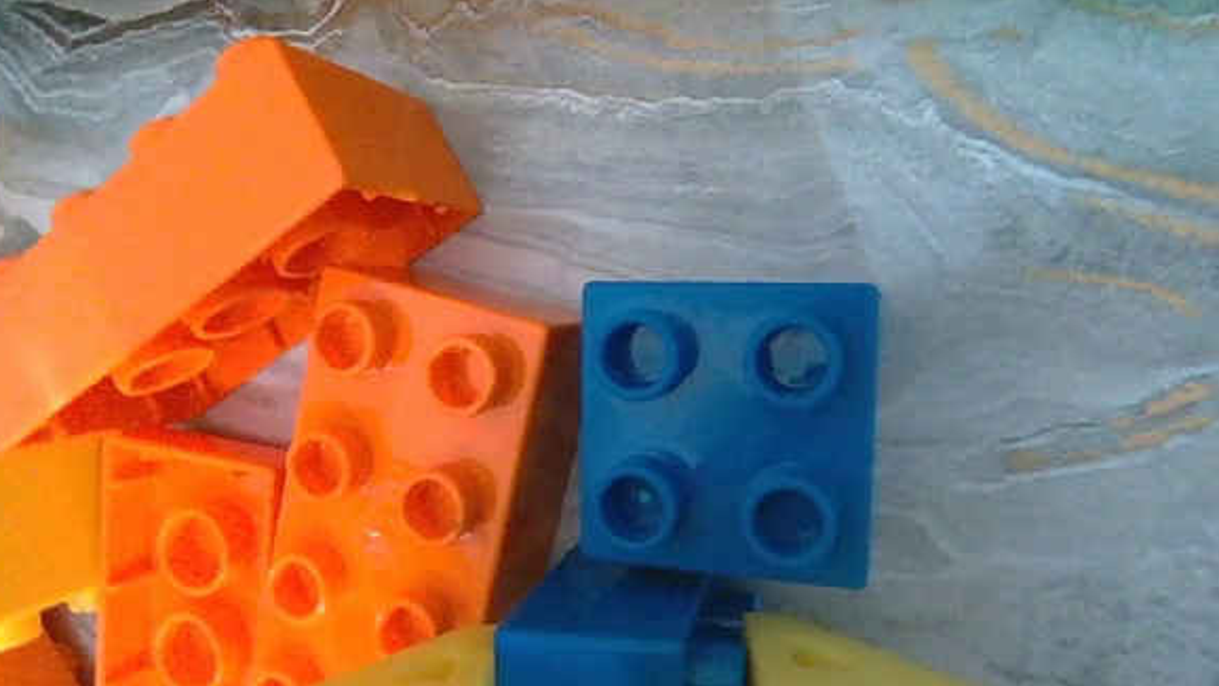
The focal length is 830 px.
Could you tell me the width of the blue lego seen at <726, 465>? (in millimeters)

31 mm

